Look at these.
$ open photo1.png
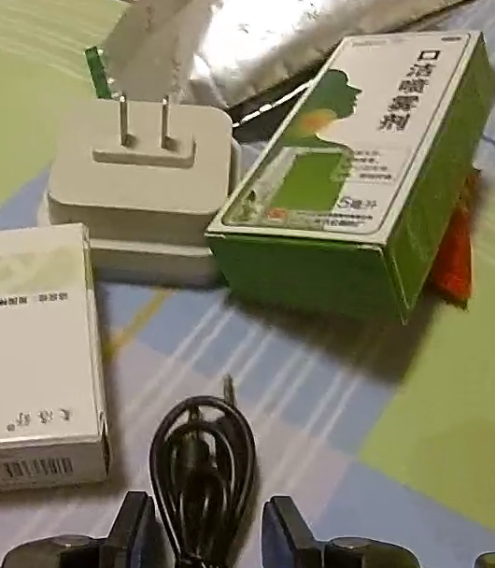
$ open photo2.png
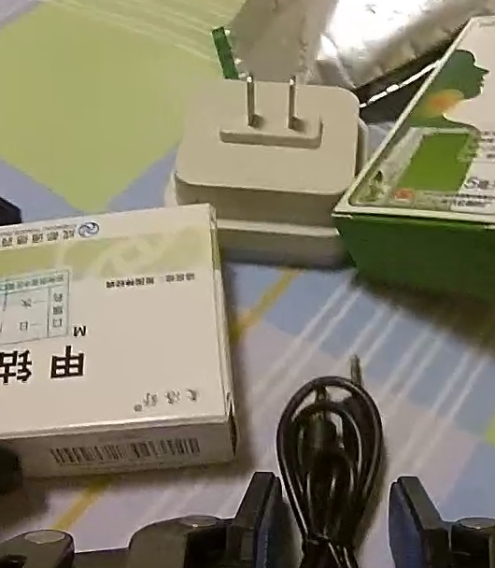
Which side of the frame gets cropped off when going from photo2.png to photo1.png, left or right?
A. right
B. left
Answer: B
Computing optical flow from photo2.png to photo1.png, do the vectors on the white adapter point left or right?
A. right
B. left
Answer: B
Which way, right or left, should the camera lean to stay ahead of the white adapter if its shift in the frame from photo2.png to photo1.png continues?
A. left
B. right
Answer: A
